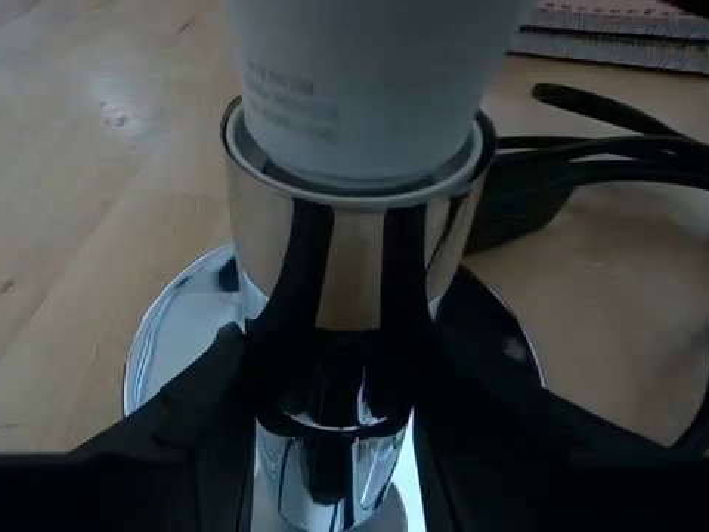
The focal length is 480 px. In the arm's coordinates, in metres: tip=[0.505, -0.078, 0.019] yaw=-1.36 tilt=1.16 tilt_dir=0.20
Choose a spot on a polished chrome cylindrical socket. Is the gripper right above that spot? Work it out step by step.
Polished chrome cylindrical socket: pixel (352, 340)
Where the gripper would land: (330, 405)
Gap right in the picture ≈ -0.001 m
Gap up in the picture ≈ -0.017 m, ignoring height (the point only appears above the landing spot because of the viewpoint)
Picture right, in the arm's axes = (cos(yaw), sin(yaw)) = (cos(-1.36), sin(-1.36)) = (0.209, -0.978)
Picture up, in the arm's axes = (-sin(yaw), cos(yaw)) = (0.978, 0.209)
Move = gap right × picture right + gap up × picture up = -0.001 × (0.209, -0.978) + (-0.017) × (0.978, 0.209) = (-0.017, -0.003) m
Target = tip + move = (0.505, -0.078) + (-0.017, -0.003) = (0.488, -0.081) m
Length of the move = √((-0.017)² + (-0.003)²) = 0.017 m
Lined up (within 0.02 m)? 0.017 < 0.02, so yes
